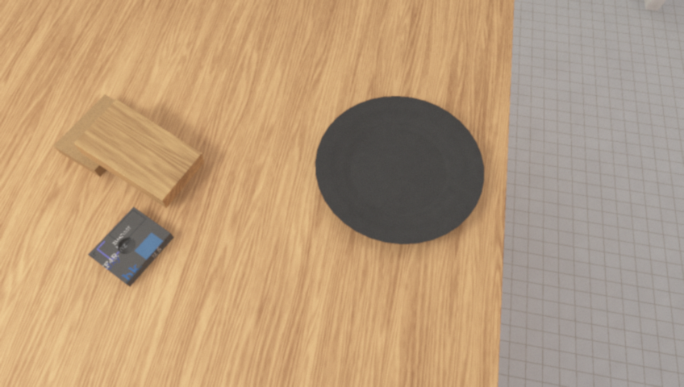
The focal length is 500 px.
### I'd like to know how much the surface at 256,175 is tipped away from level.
0 deg.

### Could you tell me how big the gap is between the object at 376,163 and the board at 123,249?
0.211 m.

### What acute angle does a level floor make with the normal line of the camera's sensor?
64 deg.

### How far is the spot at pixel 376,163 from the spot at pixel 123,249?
0.375 m.

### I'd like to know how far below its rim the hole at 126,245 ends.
0.008 m.

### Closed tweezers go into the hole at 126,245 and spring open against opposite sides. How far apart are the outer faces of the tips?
0.024 m.

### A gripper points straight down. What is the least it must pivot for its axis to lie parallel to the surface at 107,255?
90 deg.

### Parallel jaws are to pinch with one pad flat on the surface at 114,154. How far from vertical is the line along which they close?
10 deg.

